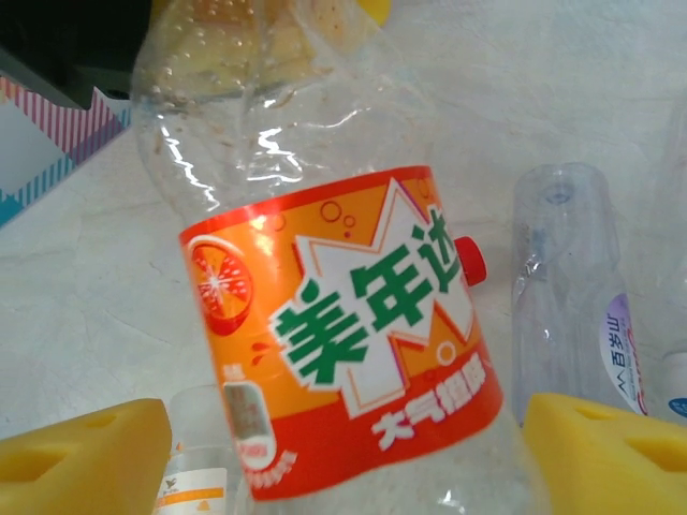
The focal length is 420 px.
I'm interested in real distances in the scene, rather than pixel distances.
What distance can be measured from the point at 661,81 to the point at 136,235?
1.566 feet

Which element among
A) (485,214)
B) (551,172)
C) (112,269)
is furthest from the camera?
(112,269)

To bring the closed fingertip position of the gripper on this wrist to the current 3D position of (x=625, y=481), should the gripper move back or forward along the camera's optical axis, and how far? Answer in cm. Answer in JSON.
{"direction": "back", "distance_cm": 3.1}

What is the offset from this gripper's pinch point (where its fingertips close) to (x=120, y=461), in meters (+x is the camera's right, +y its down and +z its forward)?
(-0.040, 0.001, -0.018)

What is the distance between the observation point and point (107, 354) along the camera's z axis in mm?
331

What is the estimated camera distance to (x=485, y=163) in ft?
1.108

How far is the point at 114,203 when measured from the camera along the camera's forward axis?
1.478ft

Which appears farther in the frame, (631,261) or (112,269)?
(112,269)

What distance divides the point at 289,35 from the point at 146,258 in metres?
0.329

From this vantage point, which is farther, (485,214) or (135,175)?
(135,175)

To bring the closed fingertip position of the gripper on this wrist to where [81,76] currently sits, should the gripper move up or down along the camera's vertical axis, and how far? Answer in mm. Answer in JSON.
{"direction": "up", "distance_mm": 82}

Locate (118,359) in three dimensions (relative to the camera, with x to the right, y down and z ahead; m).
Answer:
(-0.170, 0.078, 0.325)

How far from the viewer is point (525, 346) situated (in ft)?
0.677

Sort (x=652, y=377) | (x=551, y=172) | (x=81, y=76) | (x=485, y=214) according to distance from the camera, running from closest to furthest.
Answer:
1. (x=81, y=76)
2. (x=652, y=377)
3. (x=551, y=172)
4. (x=485, y=214)

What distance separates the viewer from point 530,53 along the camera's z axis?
1.323ft

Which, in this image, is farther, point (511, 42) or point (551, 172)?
point (511, 42)

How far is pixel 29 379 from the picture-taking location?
0.339 meters

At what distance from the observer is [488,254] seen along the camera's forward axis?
0.289 meters

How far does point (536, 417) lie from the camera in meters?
0.088

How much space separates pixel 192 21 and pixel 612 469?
0.126 meters

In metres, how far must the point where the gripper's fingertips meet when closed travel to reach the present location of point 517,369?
0.146

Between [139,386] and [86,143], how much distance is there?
1.442 ft

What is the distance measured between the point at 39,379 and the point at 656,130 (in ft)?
1.690

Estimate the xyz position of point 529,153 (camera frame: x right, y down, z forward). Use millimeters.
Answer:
(151, -83, 331)

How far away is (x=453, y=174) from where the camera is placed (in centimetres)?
34.0

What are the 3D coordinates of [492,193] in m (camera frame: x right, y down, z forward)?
(0.116, -0.049, 0.319)

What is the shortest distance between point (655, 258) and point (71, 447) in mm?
304
